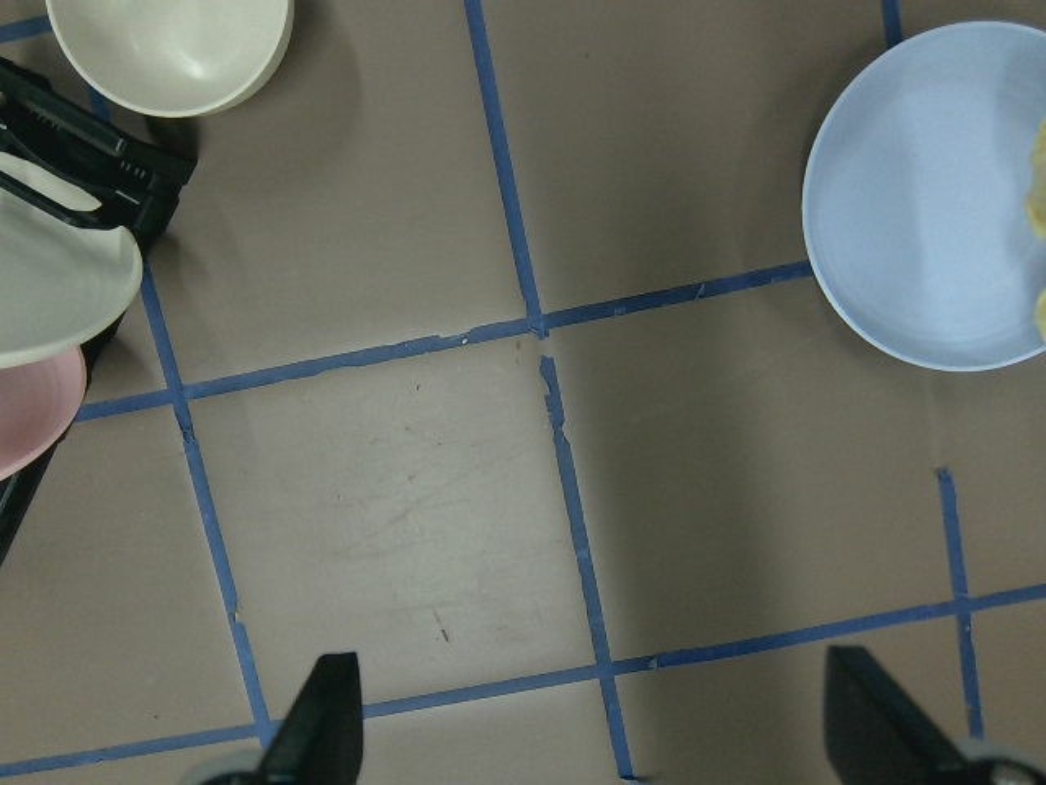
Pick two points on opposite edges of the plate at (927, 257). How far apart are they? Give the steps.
Physical size ~ 19.0 cm
Opposite edges: (924, 33), (924, 365)
Size in the image = 365 - 33 = 332 px
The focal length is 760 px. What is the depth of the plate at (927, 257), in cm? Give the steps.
Depth = focal length * physical size / size in the image = 760 * 19.0 / 332 = 43.5 cm
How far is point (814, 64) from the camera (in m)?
0.46
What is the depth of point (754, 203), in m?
0.47
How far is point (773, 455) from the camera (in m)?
0.49
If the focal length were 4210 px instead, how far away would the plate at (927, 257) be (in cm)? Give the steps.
Depth = focal length * physical size / size in the image = 4210 * 19.0 / 332 = 240.9 cm
